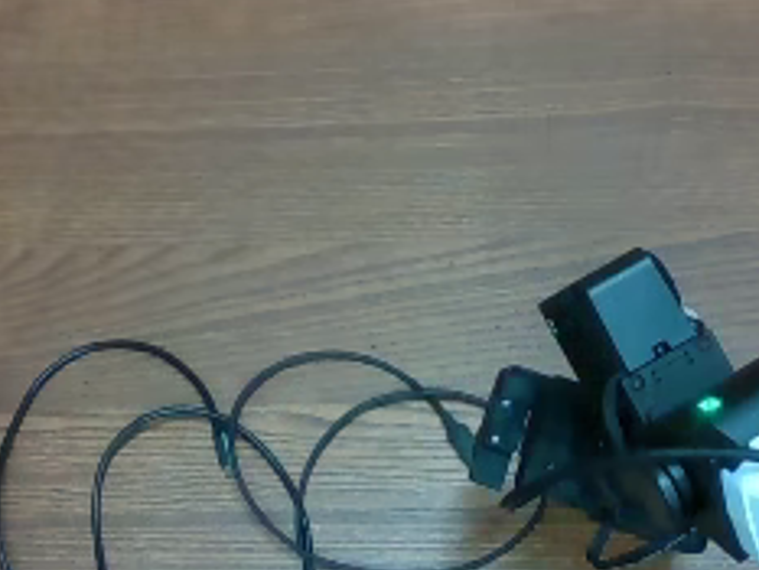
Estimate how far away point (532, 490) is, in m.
0.79
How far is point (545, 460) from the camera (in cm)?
79.2
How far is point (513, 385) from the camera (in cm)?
81.2
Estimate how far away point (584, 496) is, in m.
0.79
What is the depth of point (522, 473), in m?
0.79
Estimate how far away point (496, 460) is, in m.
0.81
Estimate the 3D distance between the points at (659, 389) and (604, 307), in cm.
4.5
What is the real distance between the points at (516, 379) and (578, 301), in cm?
12.3
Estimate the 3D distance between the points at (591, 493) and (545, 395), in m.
0.06
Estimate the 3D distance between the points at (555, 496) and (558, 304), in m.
0.13
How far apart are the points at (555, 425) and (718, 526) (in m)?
0.18
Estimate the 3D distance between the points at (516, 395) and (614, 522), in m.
0.09
